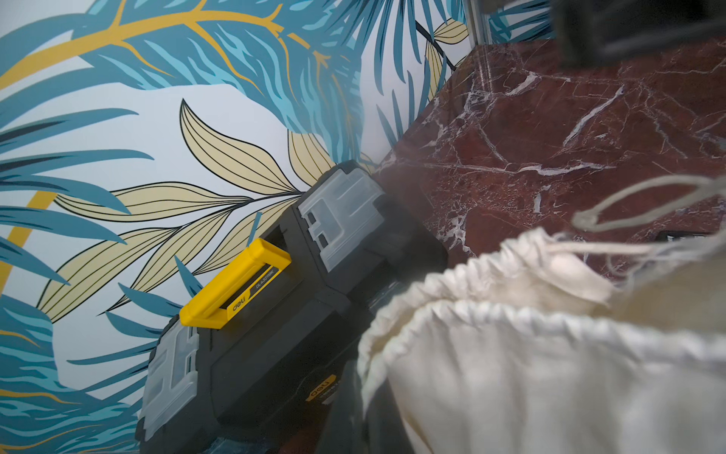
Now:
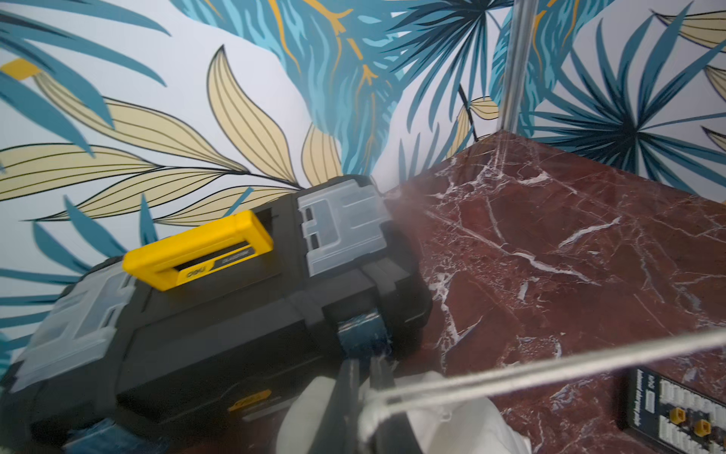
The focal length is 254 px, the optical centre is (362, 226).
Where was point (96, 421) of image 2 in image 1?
[212, 441]
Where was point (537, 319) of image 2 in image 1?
[558, 225]
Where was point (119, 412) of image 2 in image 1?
[225, 429]
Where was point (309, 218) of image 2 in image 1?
[312, 221]
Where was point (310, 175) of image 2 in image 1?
[305, 178]
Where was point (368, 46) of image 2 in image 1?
[310, 31]
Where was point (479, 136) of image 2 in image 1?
[455, 64]
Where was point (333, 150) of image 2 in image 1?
[317, 145]
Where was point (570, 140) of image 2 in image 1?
[549, 25]
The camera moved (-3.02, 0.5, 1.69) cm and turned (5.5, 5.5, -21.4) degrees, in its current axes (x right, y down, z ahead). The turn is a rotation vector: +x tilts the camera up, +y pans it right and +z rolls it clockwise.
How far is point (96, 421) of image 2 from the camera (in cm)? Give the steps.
Same point in image 1: (212, 441)
Lens distortion: small, but non-square pixels can throw off triangulation
Estimated depth ≈ 22.4 cm
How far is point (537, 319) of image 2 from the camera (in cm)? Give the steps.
Same point in image 1: (558, 225)
Lens distortion: small
Without the rotation = (558, 225) rotated by (-5.5, -5.5, 21.4) degrees = (508, 312)
Shift in x = 508 − 537 = -29 px
Pixels from centre = 508 − 362 = 146 px
Depth = (focal length × move right − pixels from centre × move ahead) ÷ shift = (254 × (-3.02) − 146 × 1.69) ÷ (-29) = (-767.08 − 246.74) ÷ (-29) = -1013.82 ÷ (-29) = 35.0 cm
